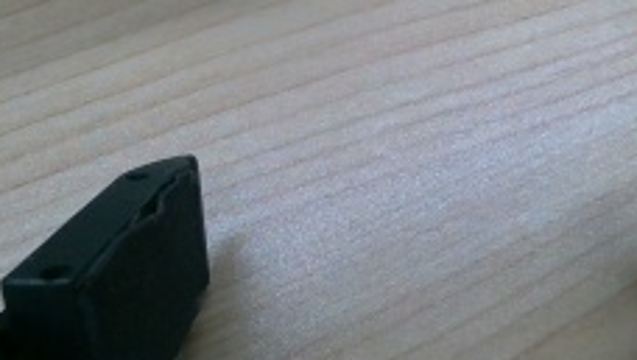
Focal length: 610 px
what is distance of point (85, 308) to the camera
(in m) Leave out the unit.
0.064
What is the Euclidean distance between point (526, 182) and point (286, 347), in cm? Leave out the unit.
5.2
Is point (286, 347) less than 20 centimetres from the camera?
Yes.
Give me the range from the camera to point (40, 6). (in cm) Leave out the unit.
13.9
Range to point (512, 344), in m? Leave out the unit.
0.097
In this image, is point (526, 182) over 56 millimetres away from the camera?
Yes.
